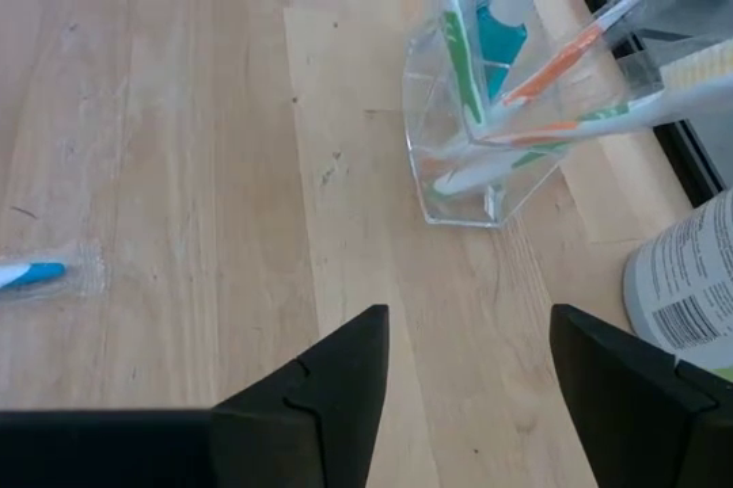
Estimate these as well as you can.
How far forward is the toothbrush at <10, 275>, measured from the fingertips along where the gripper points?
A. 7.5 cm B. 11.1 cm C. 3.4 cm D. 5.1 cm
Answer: A. 7.5 cm
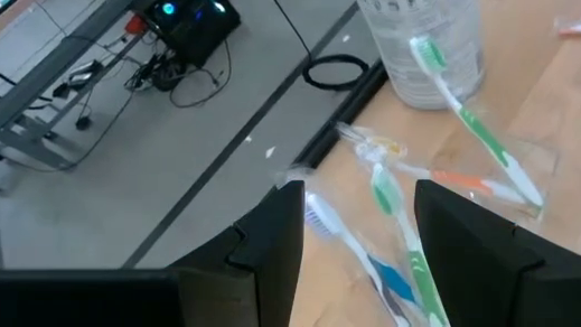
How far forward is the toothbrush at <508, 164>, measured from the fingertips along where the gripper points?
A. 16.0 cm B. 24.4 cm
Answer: A. 16.0 cm
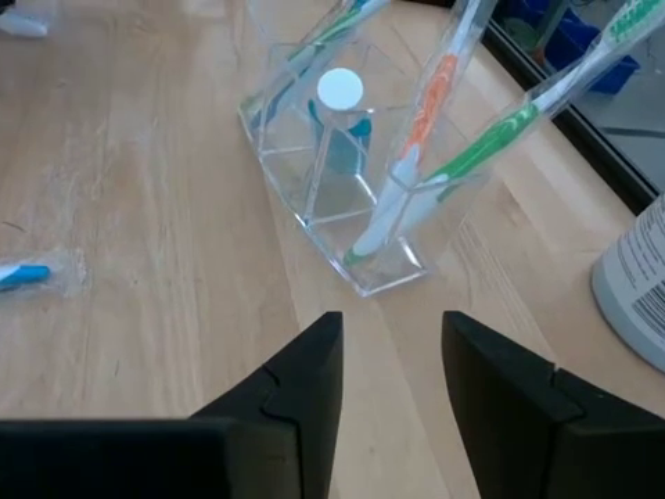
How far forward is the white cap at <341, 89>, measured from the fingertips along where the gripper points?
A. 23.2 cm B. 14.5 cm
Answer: B. 14.5 cm
